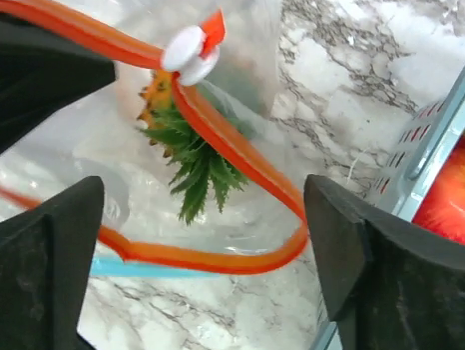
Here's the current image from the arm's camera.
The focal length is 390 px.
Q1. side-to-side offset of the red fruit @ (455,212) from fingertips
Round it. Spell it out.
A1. Fourteen centimetres to the right.

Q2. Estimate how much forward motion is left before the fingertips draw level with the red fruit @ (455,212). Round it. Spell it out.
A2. Two centimetres.

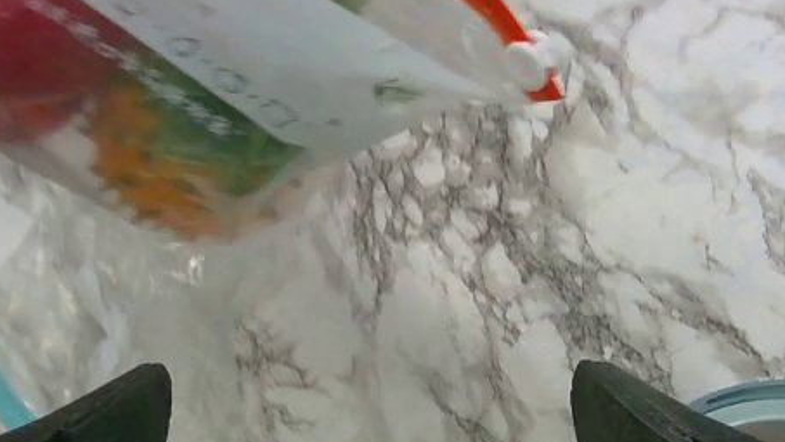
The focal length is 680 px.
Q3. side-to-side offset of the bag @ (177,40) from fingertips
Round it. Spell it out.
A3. Six centimetres to the left.

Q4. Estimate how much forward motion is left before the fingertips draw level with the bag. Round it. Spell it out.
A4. Eleven centimetres.

